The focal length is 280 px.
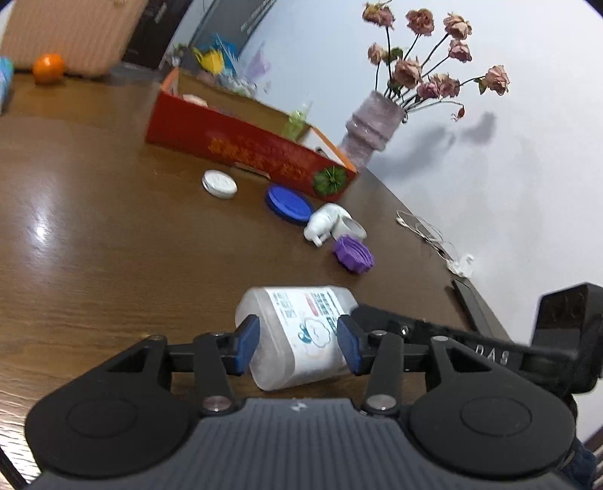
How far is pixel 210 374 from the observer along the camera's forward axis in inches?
2.80

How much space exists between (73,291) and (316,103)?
4.827 feet

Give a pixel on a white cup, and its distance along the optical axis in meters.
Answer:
(352,228), 0.403 meters

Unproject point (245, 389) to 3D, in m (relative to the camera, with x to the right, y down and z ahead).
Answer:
(-0.033, 0.085, 0.155)

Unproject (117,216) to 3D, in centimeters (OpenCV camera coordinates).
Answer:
(-15.3, -2.8, 19.9)

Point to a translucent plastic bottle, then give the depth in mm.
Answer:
[298, 336], 133 mm

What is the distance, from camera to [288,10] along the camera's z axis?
181.7 centimetres

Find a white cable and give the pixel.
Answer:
(433,236)

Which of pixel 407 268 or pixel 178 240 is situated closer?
pixel 178 240

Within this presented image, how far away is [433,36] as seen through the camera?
78.6 centimetres

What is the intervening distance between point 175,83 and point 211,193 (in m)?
0.259

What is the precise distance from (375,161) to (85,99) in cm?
93.7

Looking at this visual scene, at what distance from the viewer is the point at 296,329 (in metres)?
0.135

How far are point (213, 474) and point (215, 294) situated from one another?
0.176 m

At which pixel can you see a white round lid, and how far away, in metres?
(219, 184), 0.309 metres

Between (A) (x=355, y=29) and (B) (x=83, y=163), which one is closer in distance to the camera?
(B) (x=83, y=163)

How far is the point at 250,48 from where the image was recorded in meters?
2.242

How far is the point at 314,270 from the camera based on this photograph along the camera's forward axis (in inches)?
11.81

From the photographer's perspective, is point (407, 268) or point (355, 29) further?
point (355, 29)

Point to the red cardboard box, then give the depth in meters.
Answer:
(256,147), 0.366 meters

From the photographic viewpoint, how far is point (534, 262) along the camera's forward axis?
21.06 inches

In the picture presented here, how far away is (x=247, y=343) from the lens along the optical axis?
0.364 ft

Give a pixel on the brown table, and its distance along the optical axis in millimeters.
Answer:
[94, 226], 177 millimeters
